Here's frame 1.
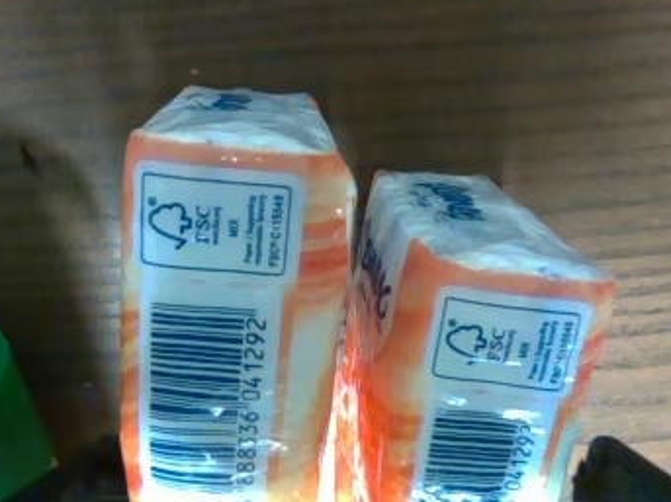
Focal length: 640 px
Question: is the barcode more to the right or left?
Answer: Right

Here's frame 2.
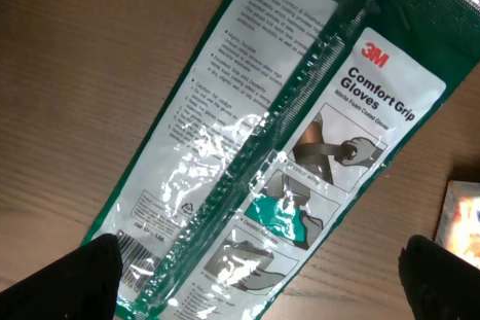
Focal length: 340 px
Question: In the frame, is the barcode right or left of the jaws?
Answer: Left

